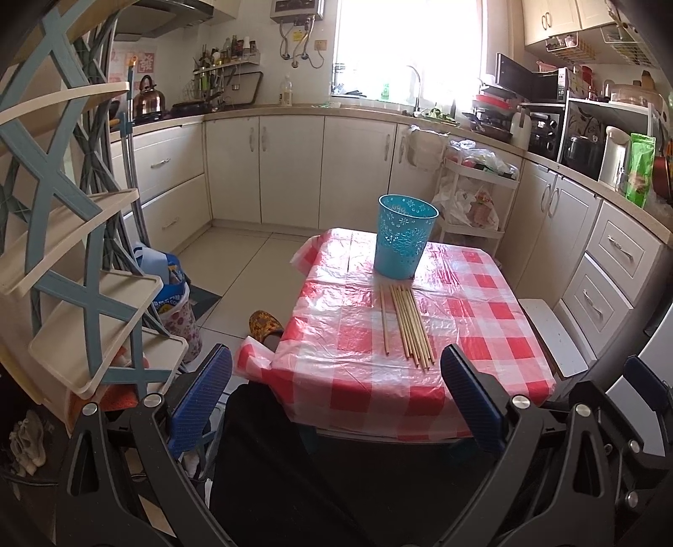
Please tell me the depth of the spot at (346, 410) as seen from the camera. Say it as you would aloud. Fourteen inches.
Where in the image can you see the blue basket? (403, 242)
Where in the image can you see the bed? No bed visible.
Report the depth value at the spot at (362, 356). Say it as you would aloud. Fifteen inches.
